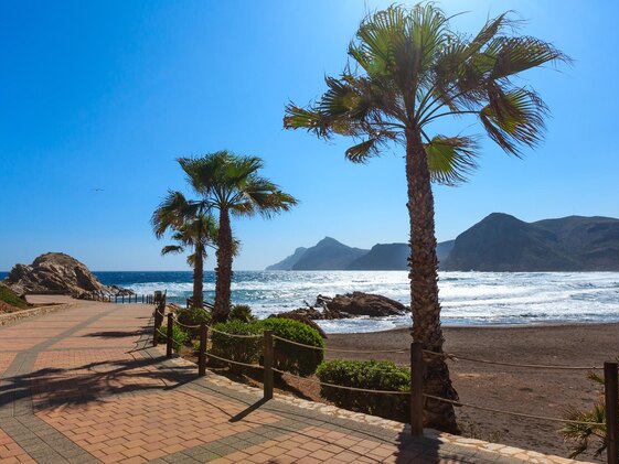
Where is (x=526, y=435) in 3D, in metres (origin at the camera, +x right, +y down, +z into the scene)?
(4.22, 3.96, 8.20)

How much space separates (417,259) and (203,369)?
15.2 ft

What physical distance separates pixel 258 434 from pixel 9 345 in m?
10.4

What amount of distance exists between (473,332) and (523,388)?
1465cm

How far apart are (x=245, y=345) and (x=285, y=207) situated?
6971 mm

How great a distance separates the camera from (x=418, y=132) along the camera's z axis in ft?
24.9

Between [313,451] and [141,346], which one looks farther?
[141,346]

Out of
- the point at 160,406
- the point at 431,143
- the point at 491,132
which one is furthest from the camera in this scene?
the point at 431,143

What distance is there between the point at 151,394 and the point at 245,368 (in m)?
3.50

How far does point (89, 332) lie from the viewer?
15.5 m

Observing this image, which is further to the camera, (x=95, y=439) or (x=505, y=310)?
(x=505, y=310)

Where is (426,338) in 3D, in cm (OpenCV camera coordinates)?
(192, 176, 693)

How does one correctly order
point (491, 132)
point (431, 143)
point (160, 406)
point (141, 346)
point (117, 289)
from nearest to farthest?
point (160, 406) < point (491, 132) < point (431, 143) < point (141, 346) < point (117, 289)

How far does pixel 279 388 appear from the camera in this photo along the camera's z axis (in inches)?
378

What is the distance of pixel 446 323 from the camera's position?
31966 mm

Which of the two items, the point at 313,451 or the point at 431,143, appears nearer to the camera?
the point at 313,451

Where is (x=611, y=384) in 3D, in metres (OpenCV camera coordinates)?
(2.72, 1.37, 3.80)

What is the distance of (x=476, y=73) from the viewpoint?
6757mm

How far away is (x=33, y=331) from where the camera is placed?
15.4 meters

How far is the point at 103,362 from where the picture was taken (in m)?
9.62

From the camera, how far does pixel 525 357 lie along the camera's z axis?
18496mm

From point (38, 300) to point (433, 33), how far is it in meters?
38.9

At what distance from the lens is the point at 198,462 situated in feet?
13.8
